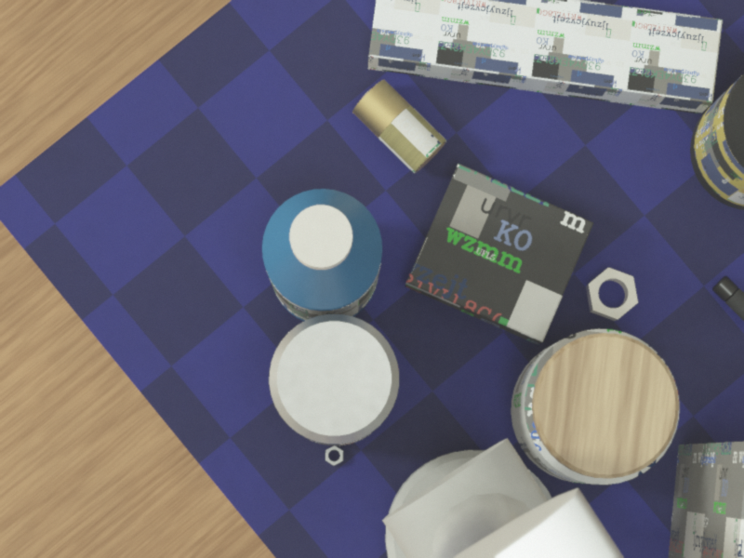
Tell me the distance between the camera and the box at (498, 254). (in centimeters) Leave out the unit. 113.2
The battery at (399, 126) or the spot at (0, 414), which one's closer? battery at (399, 126)
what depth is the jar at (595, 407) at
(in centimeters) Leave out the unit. 104.2
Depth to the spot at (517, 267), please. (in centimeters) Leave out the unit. 113.1
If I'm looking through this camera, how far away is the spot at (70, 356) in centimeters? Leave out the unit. 188.4
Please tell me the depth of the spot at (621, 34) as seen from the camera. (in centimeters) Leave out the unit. 113.4
